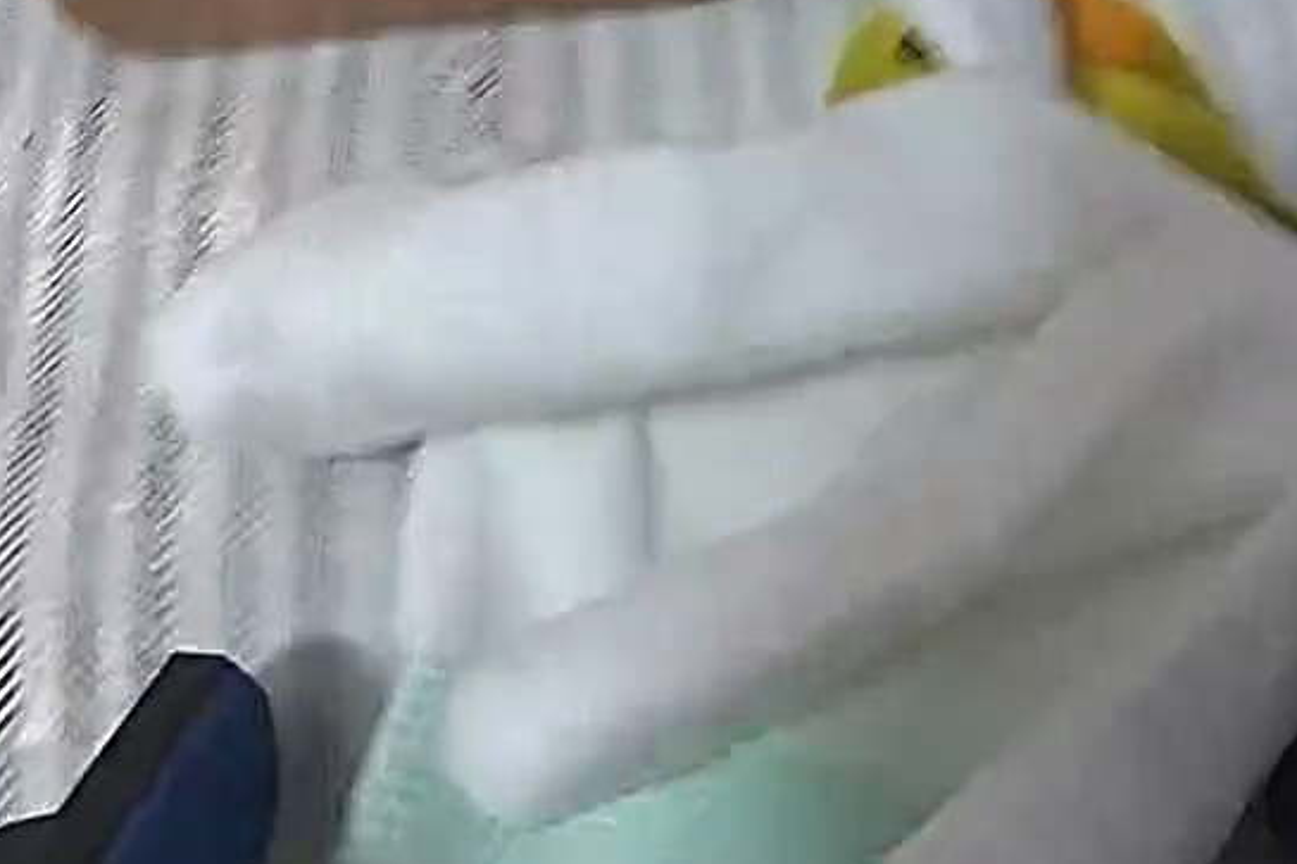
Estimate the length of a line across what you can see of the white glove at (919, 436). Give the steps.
Actual size ~ 7.6 cm
Edges: (467, 785), (1229, 198)
Apparent size = sqrt((1229 - 467)**2 + (785 - 198)**2) = 962 px
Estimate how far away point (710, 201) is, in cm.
11.7
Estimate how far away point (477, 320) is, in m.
0.118
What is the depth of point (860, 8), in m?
0.160
